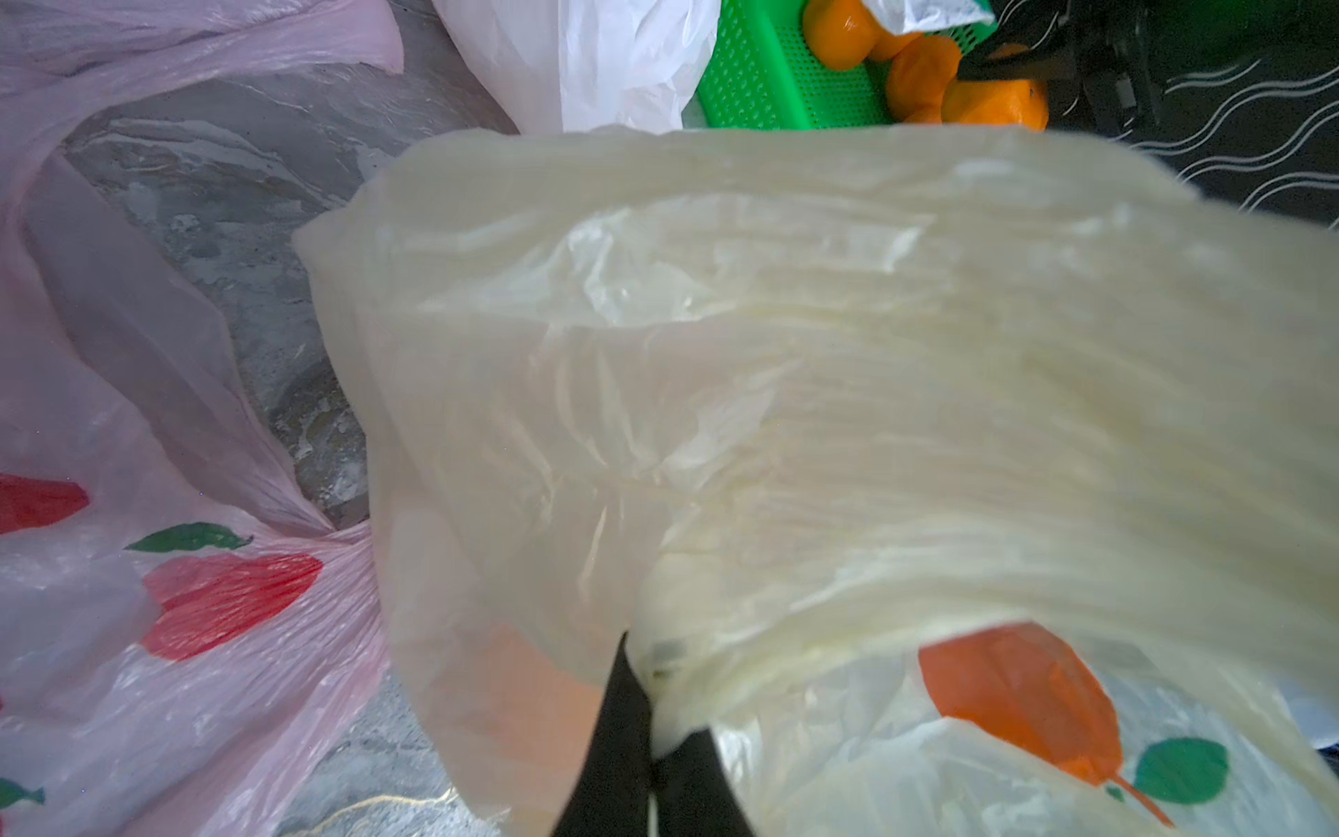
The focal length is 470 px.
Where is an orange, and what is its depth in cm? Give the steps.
Position in the image: (844, 30)
Opposite edges: (804, 35), (879, 35)
Size in the image = 879 − 804 = 75 px
True size ≈ 7.0 cm
Depth = focal length × true size / size in the image = 470 × 7.0 / 75 = 43.9 cm
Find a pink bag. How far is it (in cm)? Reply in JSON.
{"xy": [192, 646], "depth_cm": 17.4}
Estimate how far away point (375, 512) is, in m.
0.21
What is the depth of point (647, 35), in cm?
20.2
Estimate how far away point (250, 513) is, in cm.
19.5
